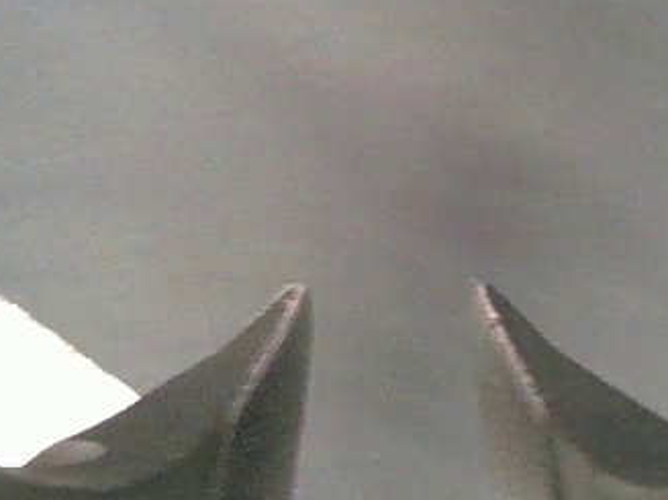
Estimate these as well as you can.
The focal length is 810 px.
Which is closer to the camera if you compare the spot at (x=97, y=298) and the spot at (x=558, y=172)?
the spot at (x=558, y=172)
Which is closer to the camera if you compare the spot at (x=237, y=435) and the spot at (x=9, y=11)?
the spot at (x=237, y=435)
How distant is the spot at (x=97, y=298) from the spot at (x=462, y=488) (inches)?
5.0 inches
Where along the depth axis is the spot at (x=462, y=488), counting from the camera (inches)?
9.4 inches
